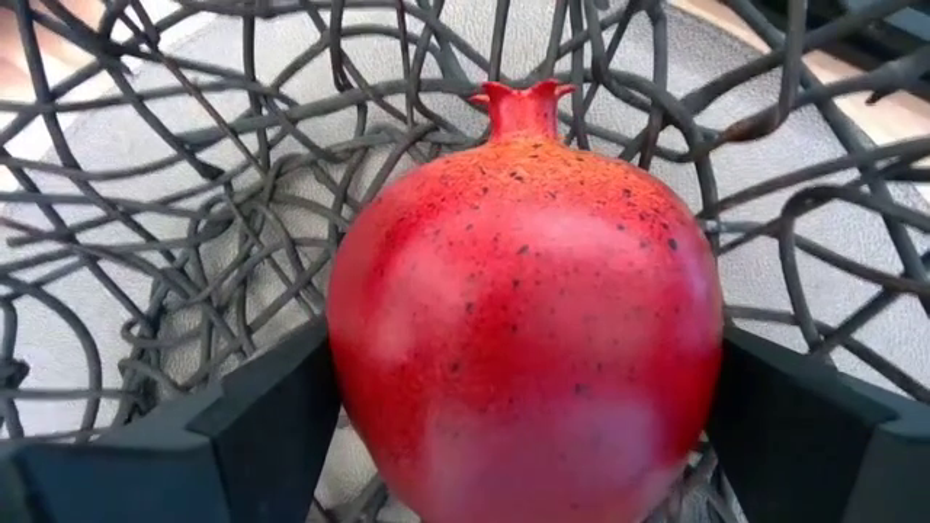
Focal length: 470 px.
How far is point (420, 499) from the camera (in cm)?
7.8
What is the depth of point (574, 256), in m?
0.068
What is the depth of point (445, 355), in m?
0.069
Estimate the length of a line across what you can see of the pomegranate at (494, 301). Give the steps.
Actual span ≈ 7.0 cm
Opposite edges: (381, 192), (677, 478)
Span in the image = √((677 - 381)² + (478 - 192)²) = 412 px
